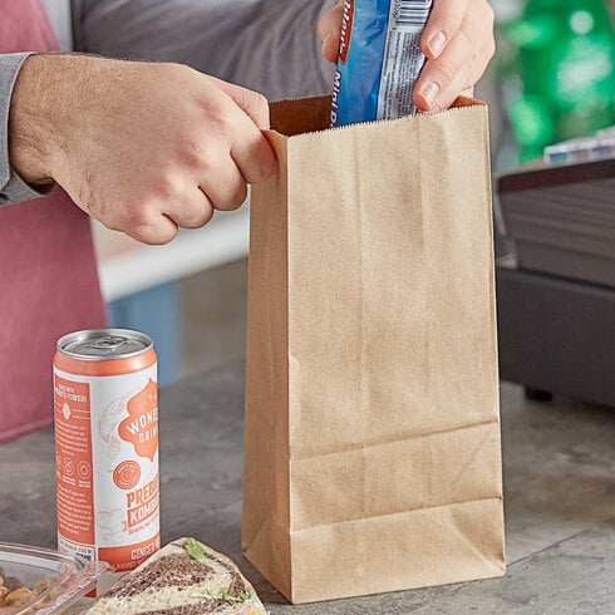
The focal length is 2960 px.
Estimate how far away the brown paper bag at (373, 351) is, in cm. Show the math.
Edges: (323, 97), (323, 601)
Real size ≈ 26.5 cm
Apparent size = 601 - 97 = 504 px
Distance from the camera = focal length * real size / apparent size = 2960 * 26.5 / 504 = 155.6 cm
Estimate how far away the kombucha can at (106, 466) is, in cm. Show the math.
Edges: (104, 328), (111, 572)
Real size ≈ 12.6 cm
Apparent size = sqrt((111 - 104)^2 + (572 - 328)^2) = 244 px
Distance from the camera = focal length * real size / apparent size = 2960 * 12.6 / 244 = 152.9 cm
